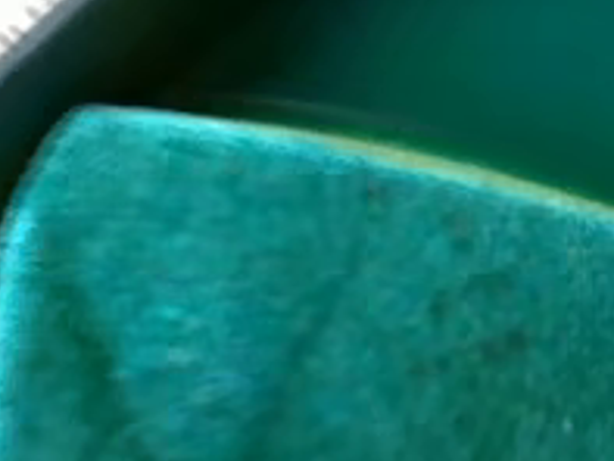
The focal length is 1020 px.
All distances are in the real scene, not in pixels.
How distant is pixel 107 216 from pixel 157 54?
2.4 cm

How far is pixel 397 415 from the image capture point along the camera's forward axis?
8.4 cm

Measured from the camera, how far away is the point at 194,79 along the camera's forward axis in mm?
108

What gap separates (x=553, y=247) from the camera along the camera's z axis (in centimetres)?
8.3

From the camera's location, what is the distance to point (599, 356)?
0.274 feet

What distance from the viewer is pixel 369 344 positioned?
0.08 meters

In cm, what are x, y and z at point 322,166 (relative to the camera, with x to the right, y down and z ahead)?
(0.1, -0.5, 8.2)

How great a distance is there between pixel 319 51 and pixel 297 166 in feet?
0.10

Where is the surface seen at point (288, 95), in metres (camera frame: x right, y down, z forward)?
(-0.002, -0.014, 0.109)

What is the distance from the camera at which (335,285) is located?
0.08 m

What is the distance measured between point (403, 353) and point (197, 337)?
1.7 cm

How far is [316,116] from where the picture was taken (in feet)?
0.36

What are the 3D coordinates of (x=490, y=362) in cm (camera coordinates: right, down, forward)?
(1.5, 1.1, 8.3)

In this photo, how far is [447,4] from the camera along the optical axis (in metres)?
0.11

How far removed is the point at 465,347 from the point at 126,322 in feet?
0.09

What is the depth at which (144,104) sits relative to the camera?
10.6 cm

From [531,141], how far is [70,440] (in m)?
0.06
